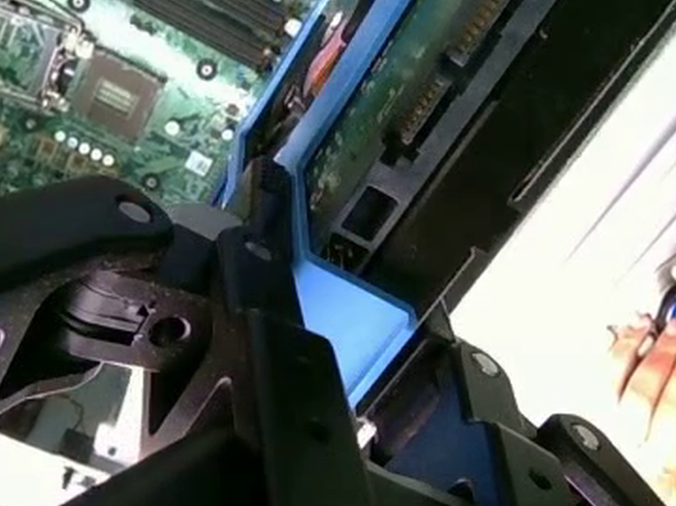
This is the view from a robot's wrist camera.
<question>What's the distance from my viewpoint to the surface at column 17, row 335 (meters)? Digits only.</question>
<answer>0.091</answer>
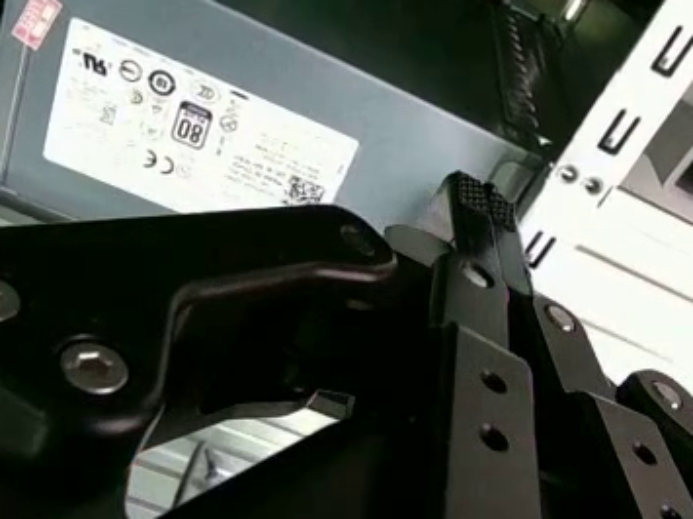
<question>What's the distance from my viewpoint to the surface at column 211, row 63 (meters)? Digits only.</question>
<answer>0.200</answer>
